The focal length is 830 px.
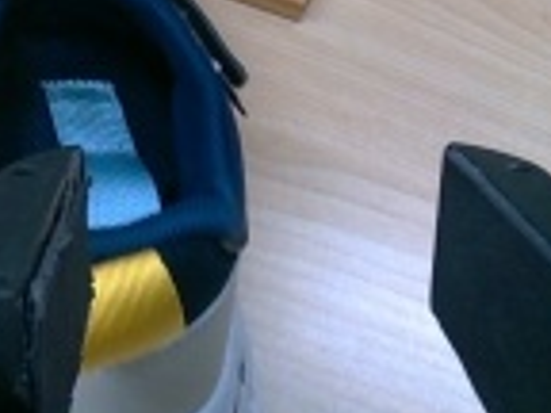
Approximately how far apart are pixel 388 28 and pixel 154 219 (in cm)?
19.7

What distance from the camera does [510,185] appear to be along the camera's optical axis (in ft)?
0.304

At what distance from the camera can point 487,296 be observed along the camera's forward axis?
0.304ft

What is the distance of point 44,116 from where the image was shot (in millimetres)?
212

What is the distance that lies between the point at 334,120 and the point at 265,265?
64 millimetres

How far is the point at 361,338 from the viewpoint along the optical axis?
0.845 feet

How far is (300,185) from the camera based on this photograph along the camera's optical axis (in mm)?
283

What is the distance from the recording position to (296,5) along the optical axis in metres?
0.313

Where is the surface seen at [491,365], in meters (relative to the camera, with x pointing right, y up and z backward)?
(0.023, -0.017, -0.093)

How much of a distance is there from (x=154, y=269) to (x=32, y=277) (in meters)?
0.061

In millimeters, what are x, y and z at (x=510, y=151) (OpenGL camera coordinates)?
(82, 20, -302)

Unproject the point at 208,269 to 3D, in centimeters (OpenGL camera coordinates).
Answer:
(-1.4, -1.2, -16.7)

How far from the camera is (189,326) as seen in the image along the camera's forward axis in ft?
0.572

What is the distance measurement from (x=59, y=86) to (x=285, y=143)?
0.307ft

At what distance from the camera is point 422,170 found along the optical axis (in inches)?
11.51

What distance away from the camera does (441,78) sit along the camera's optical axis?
0.315 metres

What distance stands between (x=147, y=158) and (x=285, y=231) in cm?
7.4

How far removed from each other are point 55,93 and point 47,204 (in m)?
0.141
